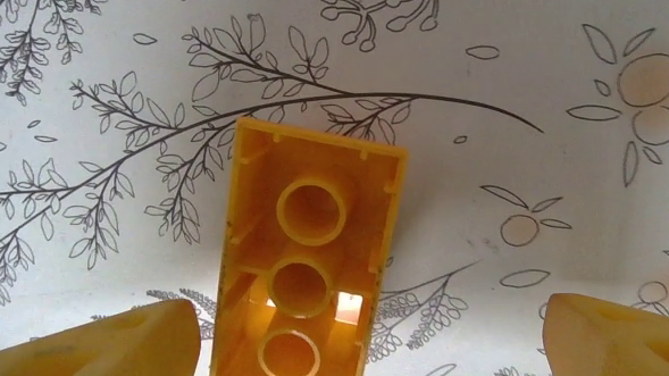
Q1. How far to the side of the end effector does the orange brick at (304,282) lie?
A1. left: 1.4 cm

